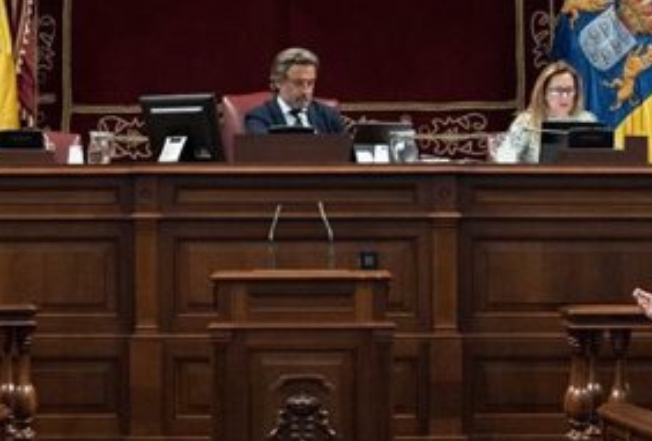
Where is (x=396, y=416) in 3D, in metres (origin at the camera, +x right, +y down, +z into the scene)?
(0.28, 0.78, 8.37)

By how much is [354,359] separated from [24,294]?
1765 millimetres

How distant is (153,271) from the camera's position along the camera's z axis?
27.8 feet

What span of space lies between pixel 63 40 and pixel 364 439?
16.5 ft

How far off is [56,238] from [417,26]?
4029mm

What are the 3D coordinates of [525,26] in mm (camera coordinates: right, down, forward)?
(1130, -1097, 11884)

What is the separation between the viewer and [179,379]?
8.39 m

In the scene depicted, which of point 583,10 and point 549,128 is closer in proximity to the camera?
point 549,128

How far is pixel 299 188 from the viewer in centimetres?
861

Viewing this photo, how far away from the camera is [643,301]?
648 cm

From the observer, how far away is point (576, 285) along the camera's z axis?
28.3ft

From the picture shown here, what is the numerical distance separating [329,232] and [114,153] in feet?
10.8

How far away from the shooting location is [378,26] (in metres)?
12.1

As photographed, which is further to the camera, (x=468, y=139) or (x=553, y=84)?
(x=468, y=139)

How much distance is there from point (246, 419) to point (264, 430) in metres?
0.08

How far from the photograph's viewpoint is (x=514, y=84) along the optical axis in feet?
39.3

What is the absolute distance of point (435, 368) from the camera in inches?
331

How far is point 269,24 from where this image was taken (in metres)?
12.1

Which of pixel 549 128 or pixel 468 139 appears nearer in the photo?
pixel 549 128

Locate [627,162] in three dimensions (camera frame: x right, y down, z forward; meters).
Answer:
(1.27, -0.24, 8.82)

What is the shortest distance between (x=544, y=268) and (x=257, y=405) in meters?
1.70
